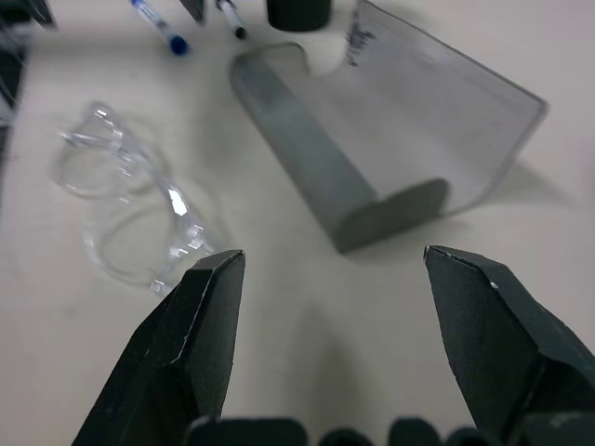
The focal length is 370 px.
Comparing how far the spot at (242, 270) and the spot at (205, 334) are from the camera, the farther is the spot at (242, 270).
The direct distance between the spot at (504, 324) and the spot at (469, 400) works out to 2 cm.
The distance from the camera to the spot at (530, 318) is 6 cm.
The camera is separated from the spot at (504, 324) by 6 cm.
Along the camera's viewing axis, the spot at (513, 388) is 6 cm out.
